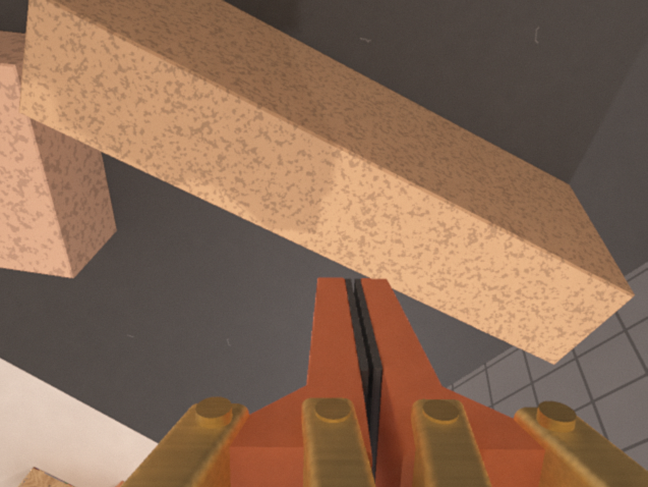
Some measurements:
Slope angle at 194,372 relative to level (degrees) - 0 deg
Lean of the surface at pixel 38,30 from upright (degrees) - 90 deg
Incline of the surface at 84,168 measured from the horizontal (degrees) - 90 deg
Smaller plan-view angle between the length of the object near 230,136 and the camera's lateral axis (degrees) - 25 deg
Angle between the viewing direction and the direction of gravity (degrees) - 35 deg
